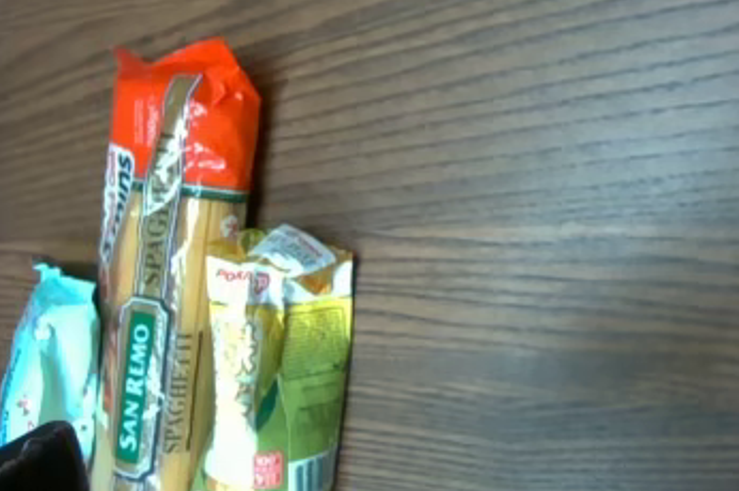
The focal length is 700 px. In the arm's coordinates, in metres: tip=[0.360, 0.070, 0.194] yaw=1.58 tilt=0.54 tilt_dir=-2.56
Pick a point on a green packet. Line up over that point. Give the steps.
Green packet: at (280, 278)
Going straight down, the gripper lands at: (570, 300)
Error right in the picture ≈ -0.114 m
Error up in the picture ≈ 0.009 m
Picture right, in the arm's axes = (cos(yaw), sin(yaw)) = (cos(1.58), sin(1.58)) = (-0.009, 1.000)
Picture up, in the arm's axes = (-sin(yaw), cos(yaw)) = (-1.000, -0.009)
Move = error right · picture right + error up · picture up = -0.114 · (-0.009, 1.000) + 0.009 · (-1.000, -0.009) = (-0.008, -0.114) m
Goal = tip + move = (0.360, 0.070) + (-0.008, -0.114) = (0.352, -0.044) m
Length of the move = √((-0.008)² + (-0.114)²) = 0.114 m
Lined up to begin with (within 0.02 m)? 0.114 ≥ 0.02, so no
